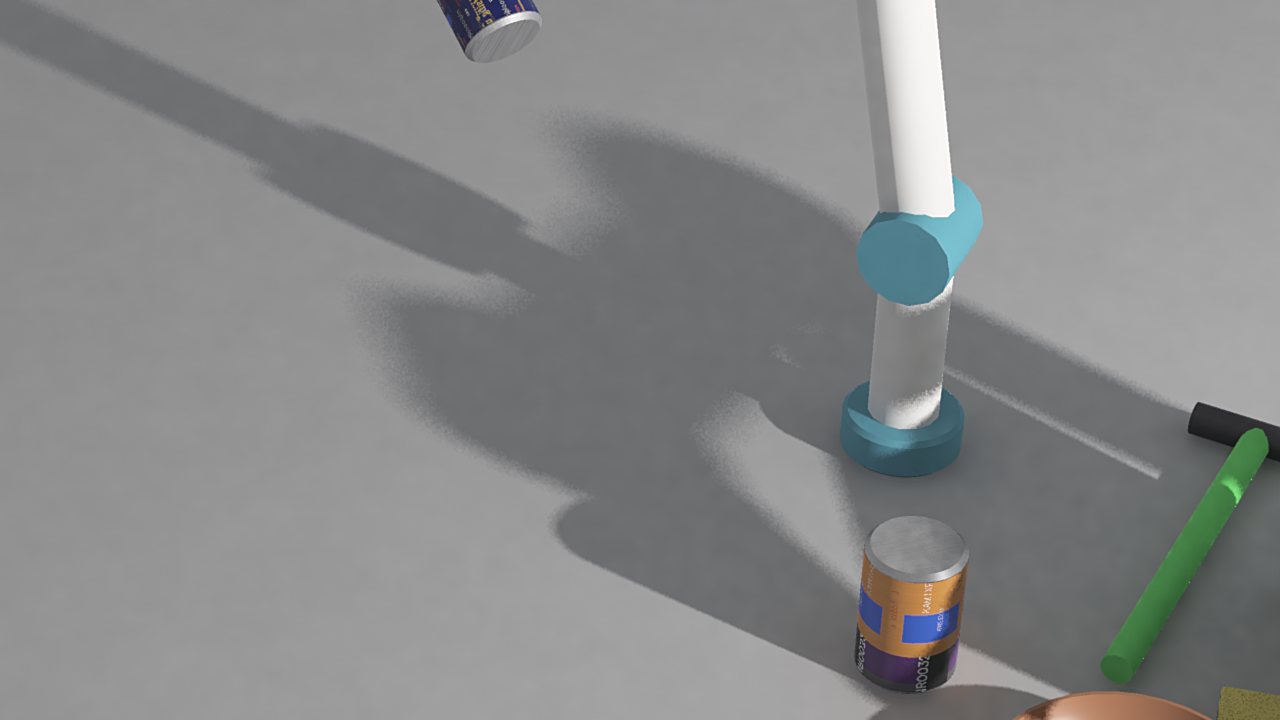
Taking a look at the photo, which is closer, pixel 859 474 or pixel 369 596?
pixel 369 596

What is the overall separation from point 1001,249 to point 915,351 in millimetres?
358

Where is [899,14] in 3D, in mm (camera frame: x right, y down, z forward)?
(187, -249, 2050)

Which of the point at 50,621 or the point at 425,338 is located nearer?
the point at 50,621

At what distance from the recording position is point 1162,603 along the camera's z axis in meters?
2.091

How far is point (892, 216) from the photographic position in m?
2.133

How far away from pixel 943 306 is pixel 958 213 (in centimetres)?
7.7

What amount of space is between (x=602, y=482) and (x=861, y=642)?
11.53 inches

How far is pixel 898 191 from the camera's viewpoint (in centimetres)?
212.6

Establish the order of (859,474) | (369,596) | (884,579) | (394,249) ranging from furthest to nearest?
(394,249) > (859,474) > (369,596) > (884,579)

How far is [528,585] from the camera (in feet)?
6.978

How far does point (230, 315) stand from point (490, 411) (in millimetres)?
261

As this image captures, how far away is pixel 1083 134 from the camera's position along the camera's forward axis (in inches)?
106.33

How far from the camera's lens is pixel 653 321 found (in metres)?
2.421

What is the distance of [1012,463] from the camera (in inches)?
89.29

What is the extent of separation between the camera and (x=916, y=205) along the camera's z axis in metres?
2.128

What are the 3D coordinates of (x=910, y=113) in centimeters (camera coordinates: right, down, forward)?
(19.9, -18.1, 209.0)
